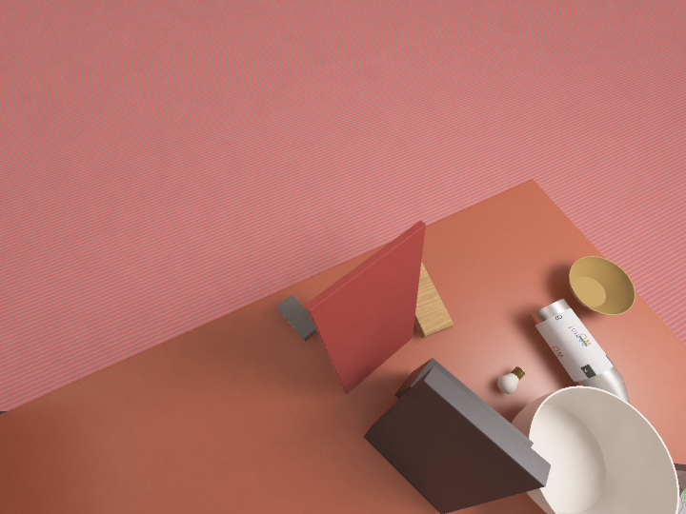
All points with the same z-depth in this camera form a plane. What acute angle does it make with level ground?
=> ~26°
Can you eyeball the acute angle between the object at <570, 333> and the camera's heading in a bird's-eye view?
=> ~25°
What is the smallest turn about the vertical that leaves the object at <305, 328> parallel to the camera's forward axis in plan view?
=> ~43°
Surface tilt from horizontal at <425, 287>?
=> ~0°
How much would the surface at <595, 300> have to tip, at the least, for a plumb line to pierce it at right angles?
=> ~1°
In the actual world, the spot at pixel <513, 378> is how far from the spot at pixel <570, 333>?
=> ~3.7 inches
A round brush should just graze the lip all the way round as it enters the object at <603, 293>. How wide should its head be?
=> ~3.5 inches
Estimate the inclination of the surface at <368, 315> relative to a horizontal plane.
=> ~78°
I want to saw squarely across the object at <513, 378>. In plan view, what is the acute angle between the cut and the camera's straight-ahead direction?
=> ~39°
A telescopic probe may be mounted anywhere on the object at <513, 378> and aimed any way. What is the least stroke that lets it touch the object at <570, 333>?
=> ~2.0 inches
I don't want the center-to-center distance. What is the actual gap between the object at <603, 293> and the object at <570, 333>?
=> ~0.8 inches
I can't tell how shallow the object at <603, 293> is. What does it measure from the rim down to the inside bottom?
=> ~1.1 inches
